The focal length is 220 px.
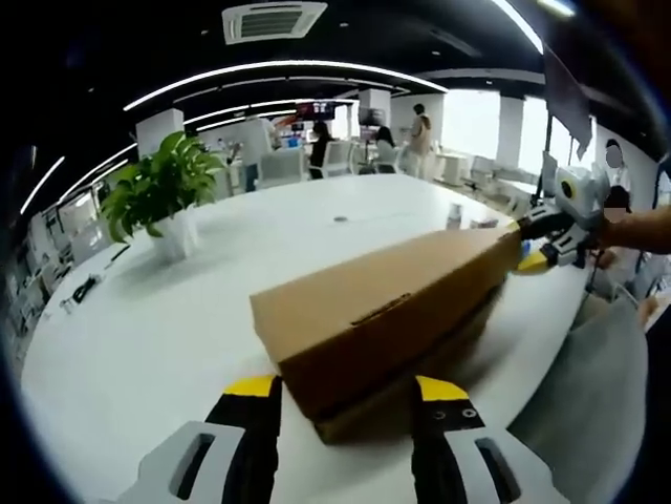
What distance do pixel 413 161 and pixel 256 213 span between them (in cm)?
312.4

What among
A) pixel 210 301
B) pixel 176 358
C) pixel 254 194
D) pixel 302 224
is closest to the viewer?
pixel 176 358

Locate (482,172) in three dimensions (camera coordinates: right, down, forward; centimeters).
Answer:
(267.0, -202.6, 343.1)

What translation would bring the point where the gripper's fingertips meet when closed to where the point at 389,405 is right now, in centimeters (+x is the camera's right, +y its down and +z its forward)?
(5.0, 9.4, 9.0)

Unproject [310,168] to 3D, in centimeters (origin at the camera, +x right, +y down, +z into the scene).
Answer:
(-44.2, -130.3, 245.5)

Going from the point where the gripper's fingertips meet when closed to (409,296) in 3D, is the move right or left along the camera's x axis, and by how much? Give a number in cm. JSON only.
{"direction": "right", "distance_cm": 3.6}

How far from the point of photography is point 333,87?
4.375 meters

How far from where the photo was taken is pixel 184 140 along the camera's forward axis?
35.8 cm

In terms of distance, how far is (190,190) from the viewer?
16.94 inches

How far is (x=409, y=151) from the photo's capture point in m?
3.039

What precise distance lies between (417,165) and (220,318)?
3.487 meters

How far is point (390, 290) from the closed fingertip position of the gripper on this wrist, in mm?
50

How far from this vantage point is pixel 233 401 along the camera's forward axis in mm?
71

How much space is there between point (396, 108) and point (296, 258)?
6.471 metres

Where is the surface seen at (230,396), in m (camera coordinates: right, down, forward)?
(-0.049, 0.051, 0.074)

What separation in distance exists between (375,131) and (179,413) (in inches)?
154.99

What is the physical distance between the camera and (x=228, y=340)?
28.4cm

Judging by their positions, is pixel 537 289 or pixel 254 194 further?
pixel 254 194

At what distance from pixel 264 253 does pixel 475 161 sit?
4690mm

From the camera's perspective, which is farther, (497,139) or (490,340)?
(497,139)

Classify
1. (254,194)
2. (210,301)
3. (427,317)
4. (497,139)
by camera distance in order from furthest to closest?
(497,139) → (254,194) → (210,301) → (427,317)

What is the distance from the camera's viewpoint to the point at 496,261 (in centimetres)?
18.1

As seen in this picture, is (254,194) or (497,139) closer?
(254,194)

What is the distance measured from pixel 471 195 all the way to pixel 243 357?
4.242 metres

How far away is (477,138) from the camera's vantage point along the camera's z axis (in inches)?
135.57

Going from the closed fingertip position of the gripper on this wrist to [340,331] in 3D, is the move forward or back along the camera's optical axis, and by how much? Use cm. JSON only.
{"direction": "back", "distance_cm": 2.4}

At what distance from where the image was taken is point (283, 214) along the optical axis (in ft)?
2.240
